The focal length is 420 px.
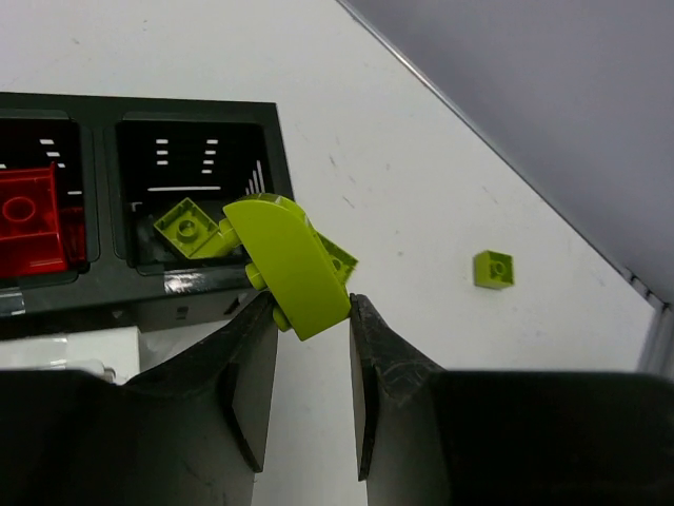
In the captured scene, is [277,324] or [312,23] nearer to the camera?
[277,324]

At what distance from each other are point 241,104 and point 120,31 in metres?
0.22

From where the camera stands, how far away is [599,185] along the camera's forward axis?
1.615 ft

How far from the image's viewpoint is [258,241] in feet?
0.40

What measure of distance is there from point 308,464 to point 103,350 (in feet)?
0.65

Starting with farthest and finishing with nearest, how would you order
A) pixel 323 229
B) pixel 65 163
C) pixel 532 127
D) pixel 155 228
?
pixel 532 127, pixel 323 229, pixel 155 228, pixel 65 163

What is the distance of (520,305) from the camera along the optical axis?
431mm

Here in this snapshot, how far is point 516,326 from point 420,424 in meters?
0.42

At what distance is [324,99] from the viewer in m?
0.42

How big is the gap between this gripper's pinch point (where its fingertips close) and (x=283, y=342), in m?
0.20

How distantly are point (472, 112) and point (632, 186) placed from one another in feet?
0.67

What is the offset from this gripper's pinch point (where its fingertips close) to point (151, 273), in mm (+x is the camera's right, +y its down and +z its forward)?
(-77, -9, 41)

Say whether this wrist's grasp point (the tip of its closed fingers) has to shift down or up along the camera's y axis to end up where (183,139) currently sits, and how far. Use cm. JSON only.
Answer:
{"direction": "up", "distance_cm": 8.3}

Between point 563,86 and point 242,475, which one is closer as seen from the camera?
point 242,475

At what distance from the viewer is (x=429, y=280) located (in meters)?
0.40

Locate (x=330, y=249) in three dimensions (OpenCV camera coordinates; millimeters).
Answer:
(1, -6, 349)

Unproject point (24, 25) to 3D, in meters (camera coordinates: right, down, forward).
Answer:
(-0.247, -0.187, 0.333)

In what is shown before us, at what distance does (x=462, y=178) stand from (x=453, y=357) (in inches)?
7.65

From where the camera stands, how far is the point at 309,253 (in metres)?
0.12

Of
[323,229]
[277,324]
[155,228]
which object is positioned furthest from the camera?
[323,229]

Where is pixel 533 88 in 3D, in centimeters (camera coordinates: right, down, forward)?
(23.0, -19.0, 46.2)

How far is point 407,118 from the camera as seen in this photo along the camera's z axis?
0.45m

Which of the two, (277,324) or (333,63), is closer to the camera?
(277,324)

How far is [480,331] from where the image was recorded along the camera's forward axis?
0.40m

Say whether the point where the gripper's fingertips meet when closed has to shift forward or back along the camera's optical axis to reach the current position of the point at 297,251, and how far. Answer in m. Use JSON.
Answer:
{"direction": "back", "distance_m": 0.027}

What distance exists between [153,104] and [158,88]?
0.558 ft

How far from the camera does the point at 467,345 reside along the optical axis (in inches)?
15.52
